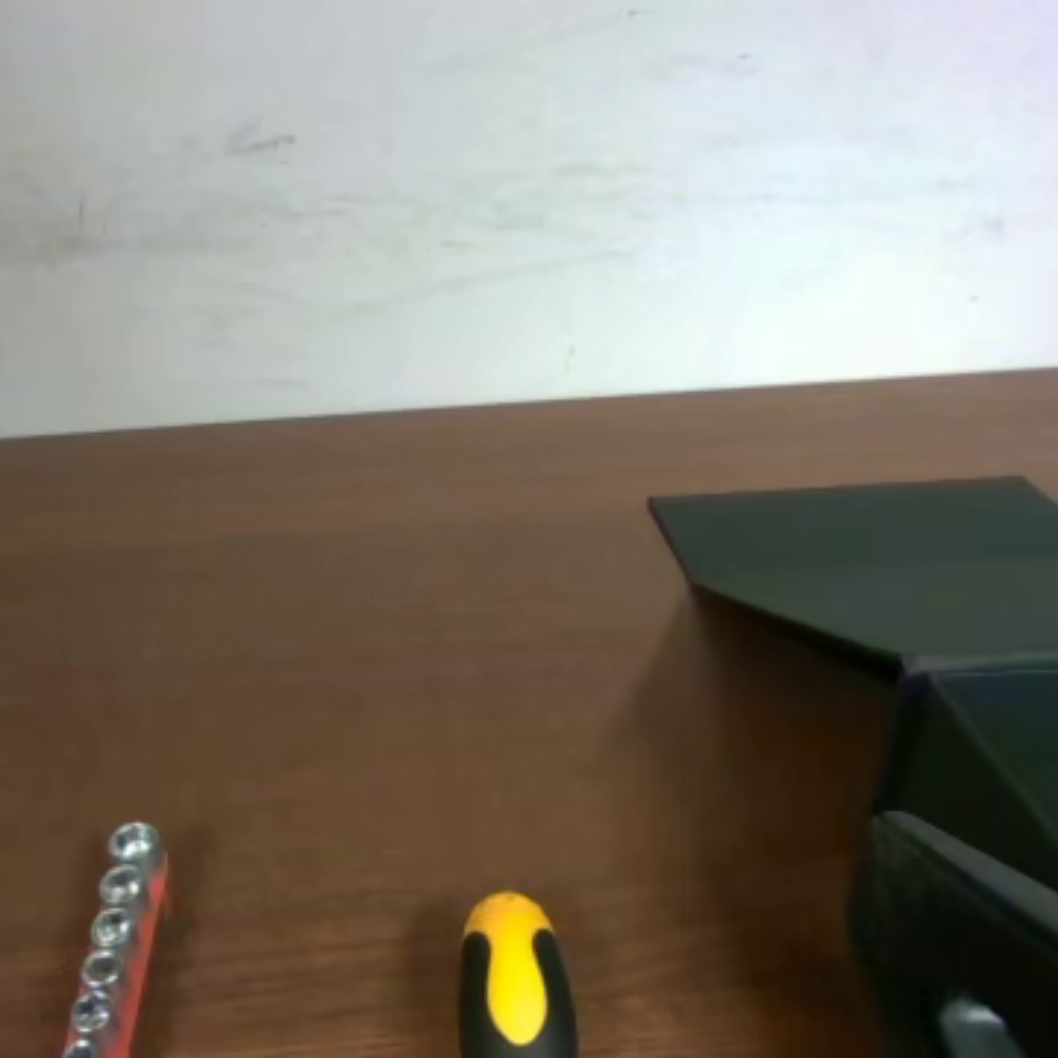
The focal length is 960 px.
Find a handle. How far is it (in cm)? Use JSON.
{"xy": [515, 997], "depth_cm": 23.0}
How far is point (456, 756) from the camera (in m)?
0.347
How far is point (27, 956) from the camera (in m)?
0.280
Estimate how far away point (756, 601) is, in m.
0.405
